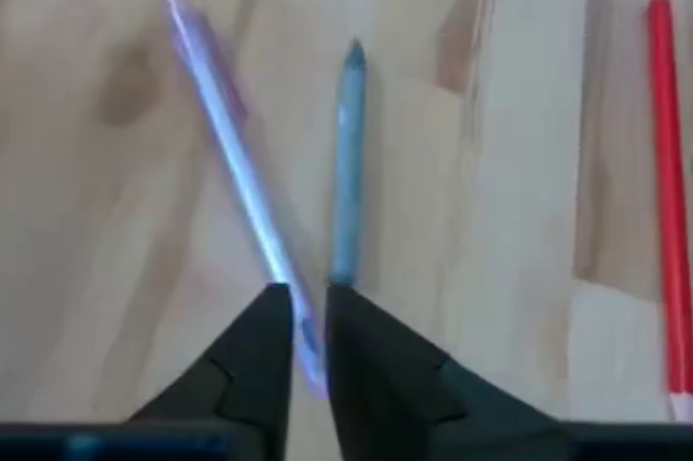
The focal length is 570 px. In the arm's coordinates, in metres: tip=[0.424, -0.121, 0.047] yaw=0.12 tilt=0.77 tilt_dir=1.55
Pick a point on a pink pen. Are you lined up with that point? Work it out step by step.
Pink pen: pixel (233, 173)
Spot straight below the gripper: (274, 360)
Offset right in the picture ≈ -0.013 m
Offset up in the picture ≈ 0.056 m
Picture right, in the arm's axes = (cos(yaw), sin(yaw)) = (cos(0.12), sin(0.12)) = (0.993, 0.120)
Picture up, in the arm's axes = (-sin(yaw), cos(yaw)) = (-0.120, 0.993)
Move = offset right * picture right + offset up * picture up = -0.013 * (0.993, 0.120) + 0.056 * (-0.120, 0.993) = (-0.020, 0.054) m
Target = tip + move = (0.424, -0.121) + (-0.020, 0.054) = (0.404, -0.067) m
Length of the move = sqrt((-0.020)^2 + 0.054^2) = 0.058 m
Lined up (within 0.02 m)? 0.058 >= 0.02, so no
